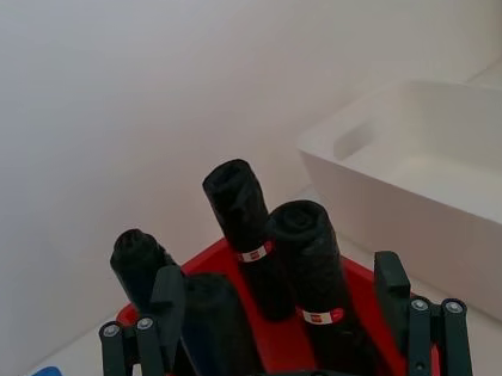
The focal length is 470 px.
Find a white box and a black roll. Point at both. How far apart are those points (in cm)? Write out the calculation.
White box: pixel (500, 191), depth ≈ 51.5 cm
Black roll: pixel (231, 185), depth ≈ 37.4 cm
Offset in the image plane ≈ 28.9 cm
Depth offset = 51.5 − 37.4 = 14.1 cm
Distance = √(offset in the image plane² + depth offset²) = √(28.9² + 14.1²) = 32.2 cm
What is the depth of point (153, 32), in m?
0.493
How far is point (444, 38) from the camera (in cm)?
77.2
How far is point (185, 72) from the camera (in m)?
0.520
